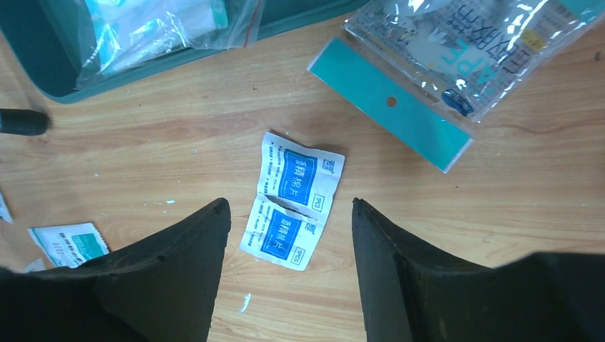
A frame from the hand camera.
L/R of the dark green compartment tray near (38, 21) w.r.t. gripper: left
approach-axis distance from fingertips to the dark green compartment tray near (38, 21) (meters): 0.104
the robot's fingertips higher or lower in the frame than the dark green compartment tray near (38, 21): lower
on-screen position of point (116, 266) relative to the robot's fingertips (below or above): below
